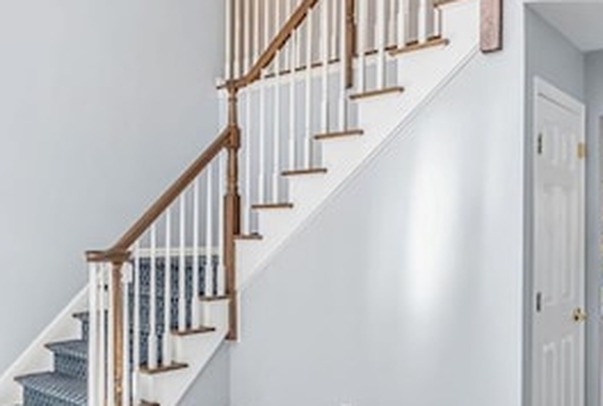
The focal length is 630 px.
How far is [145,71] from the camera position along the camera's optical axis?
4.97m

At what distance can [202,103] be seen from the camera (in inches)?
216

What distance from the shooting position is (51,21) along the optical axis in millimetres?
4286

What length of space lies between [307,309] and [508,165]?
1372 millimetres

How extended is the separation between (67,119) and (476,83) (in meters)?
2.75

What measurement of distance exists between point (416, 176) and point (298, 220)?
77 centimetres

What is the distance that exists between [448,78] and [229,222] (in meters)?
1.58

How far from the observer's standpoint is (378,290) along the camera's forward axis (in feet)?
11.6

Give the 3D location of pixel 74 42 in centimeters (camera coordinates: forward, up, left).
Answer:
(443, 118, 168)

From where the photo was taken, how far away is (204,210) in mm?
4663

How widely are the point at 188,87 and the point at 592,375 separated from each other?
3585 mm

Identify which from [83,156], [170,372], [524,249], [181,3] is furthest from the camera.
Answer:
[181,3]

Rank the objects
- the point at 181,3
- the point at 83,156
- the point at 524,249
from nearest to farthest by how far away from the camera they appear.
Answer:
the point at 524,249
the point at 83,156
the point at 181,3

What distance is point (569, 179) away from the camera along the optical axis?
375cm

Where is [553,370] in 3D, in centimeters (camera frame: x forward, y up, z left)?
(353, -88, -127)

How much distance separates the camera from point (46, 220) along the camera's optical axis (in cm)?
420

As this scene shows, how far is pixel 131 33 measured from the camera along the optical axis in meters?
4.88

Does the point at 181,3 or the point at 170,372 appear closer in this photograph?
the point at 170,372

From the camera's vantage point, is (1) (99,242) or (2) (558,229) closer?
(2) (558,229)

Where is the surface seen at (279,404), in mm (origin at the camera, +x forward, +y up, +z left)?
(3870, -1237, 158)

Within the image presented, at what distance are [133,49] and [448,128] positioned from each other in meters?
2.71

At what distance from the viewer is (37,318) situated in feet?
13.5
